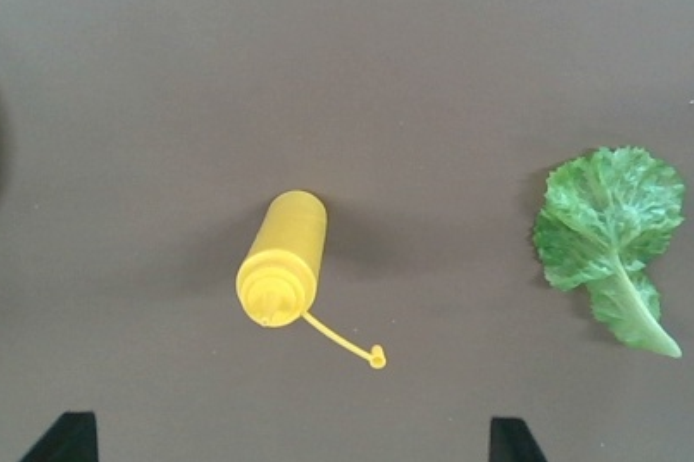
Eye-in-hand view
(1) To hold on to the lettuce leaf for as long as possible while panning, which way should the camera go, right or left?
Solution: right
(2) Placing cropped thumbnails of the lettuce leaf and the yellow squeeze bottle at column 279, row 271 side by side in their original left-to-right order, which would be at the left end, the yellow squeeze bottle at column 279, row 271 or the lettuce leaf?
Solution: the yellow squeeze bottle
